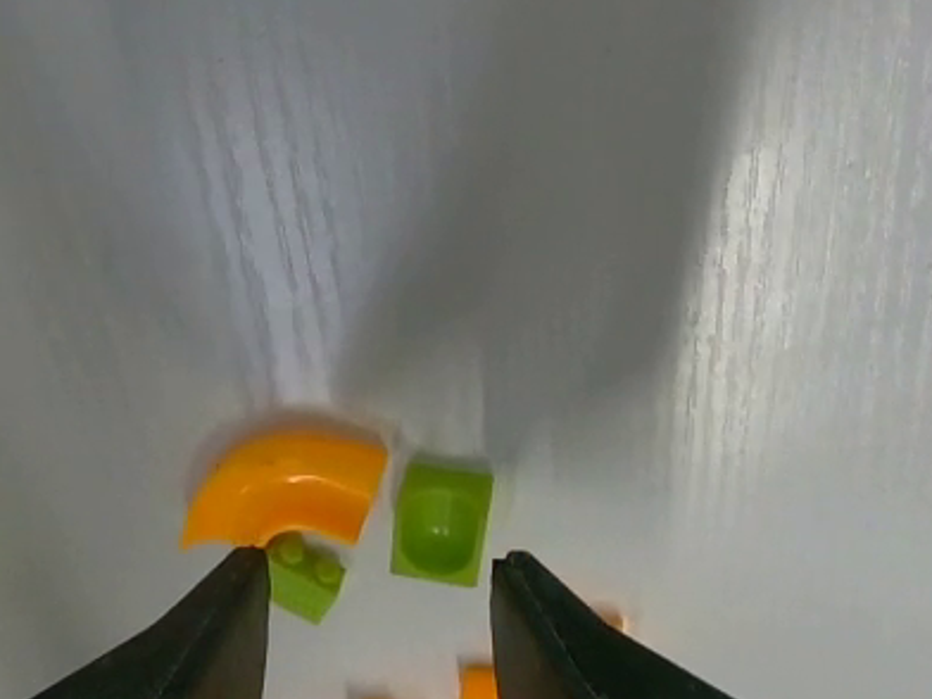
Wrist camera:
Q1. Once the image is turned upside down by a half-turn rotation, is the green brick @ x=443, y=517 on the right or left of the orange curved brick @ x=286, y=483?
[1] left
[2] right
A1. 1

Q2. If you traced a finger across the picture starting from its left side, would it hit the green brick @ x=443, y=517 after the orange curved brick @ x=286, y=483?
[1] no
[2] yes
A2. 2

